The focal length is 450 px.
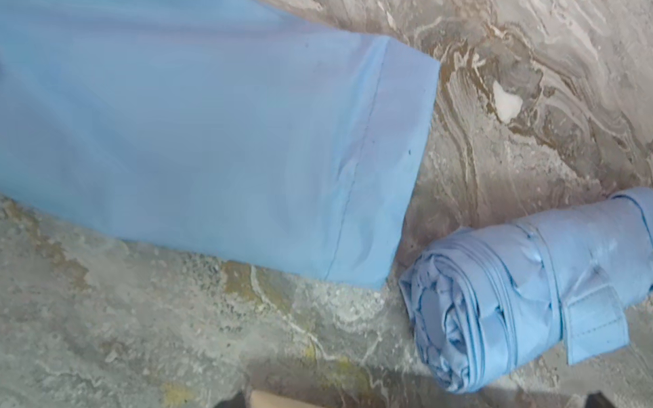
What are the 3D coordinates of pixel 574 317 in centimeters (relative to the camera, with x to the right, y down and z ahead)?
(10.4, 4.5, 18.0)

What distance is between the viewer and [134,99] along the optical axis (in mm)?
155

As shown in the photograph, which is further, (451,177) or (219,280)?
(451,177)

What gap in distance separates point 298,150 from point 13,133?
8.0 cm

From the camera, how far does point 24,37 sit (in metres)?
0.145

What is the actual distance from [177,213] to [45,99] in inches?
1.87

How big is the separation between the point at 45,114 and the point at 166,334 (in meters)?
0.075

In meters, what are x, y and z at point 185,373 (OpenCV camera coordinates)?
(-0.046, 0.053, 0.175)

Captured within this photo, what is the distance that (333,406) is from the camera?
0.190 m

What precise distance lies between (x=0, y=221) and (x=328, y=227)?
9.9cm

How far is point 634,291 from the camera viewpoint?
198 millimetres

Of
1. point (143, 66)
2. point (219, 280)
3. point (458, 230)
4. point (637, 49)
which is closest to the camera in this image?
point (143, 66)

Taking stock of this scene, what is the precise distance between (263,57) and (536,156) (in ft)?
0.498

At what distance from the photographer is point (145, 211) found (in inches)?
6.33

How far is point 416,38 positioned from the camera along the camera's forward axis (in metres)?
0.211

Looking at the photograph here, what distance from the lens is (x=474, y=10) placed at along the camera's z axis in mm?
223

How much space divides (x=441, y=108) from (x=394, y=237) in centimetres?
7.1

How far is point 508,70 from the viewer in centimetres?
22.8

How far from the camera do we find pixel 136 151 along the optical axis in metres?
0.157

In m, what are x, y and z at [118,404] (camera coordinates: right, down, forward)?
(-0.064, 0.059, 0.168)

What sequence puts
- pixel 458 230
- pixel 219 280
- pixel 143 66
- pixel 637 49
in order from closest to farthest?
pixel 143 66 → pixel 219 280 → pixel 458 230 → pixel 637 49

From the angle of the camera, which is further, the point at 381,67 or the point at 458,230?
the point at 458,230

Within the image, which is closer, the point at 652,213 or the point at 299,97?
the point at 299,97
